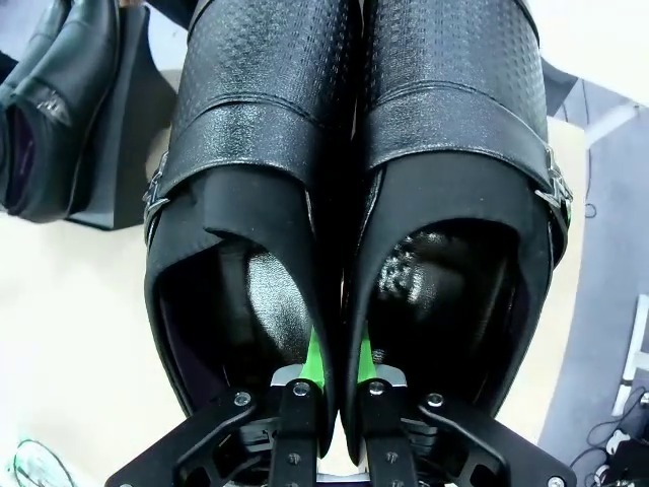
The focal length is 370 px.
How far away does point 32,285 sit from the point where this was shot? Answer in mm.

433

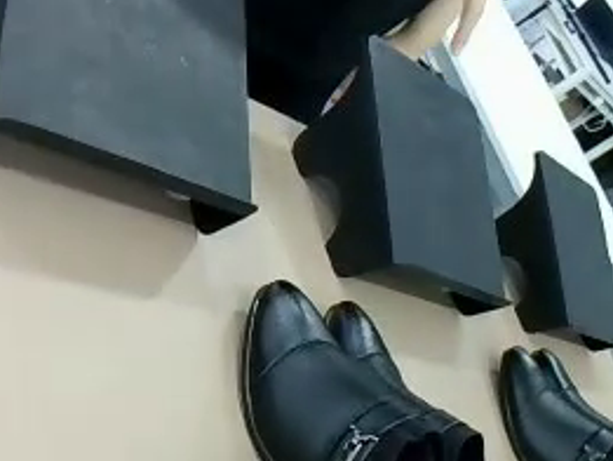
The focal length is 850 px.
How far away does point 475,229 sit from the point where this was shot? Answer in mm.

880

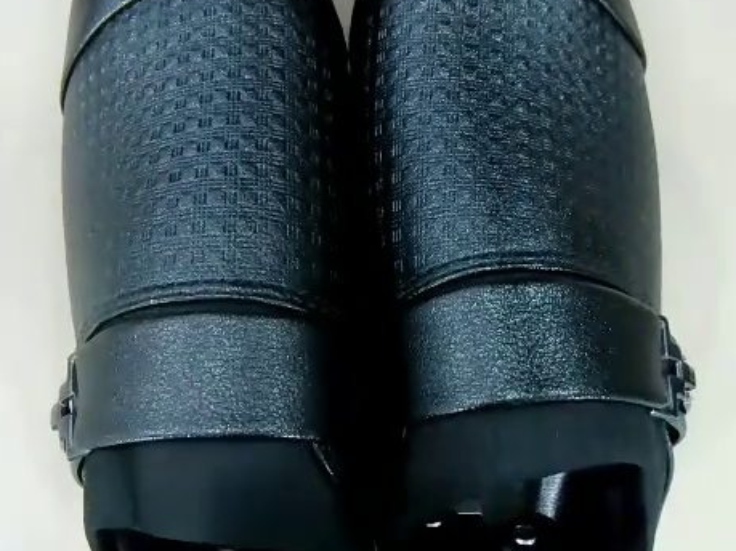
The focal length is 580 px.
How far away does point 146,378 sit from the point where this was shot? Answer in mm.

96

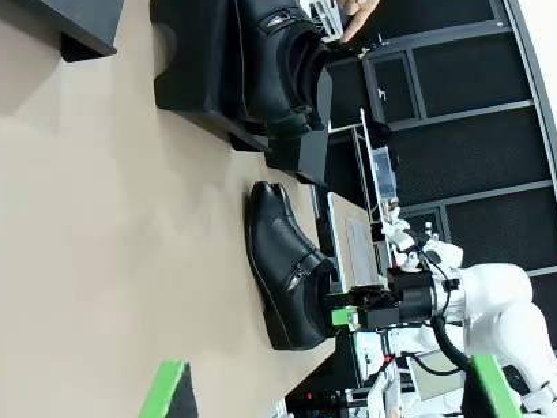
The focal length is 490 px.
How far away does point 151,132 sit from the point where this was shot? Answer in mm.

530

